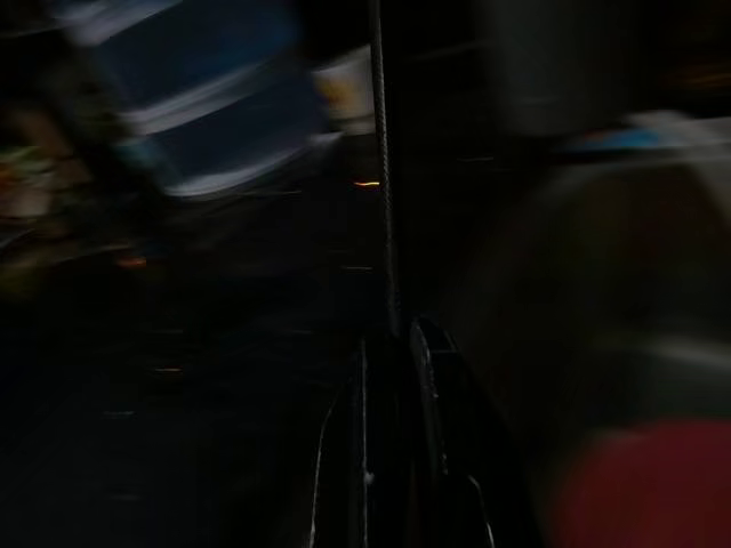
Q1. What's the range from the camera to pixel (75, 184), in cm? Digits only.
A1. 84.0

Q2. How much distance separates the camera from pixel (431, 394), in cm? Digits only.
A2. 7.6

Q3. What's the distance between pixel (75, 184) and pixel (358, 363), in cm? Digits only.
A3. 93.5

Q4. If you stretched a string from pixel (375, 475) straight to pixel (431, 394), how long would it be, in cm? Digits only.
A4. 1.6

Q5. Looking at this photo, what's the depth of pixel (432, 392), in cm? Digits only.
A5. 7.6

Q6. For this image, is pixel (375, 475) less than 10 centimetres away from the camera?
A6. Yes

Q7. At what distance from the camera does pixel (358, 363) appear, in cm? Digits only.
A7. 8.7

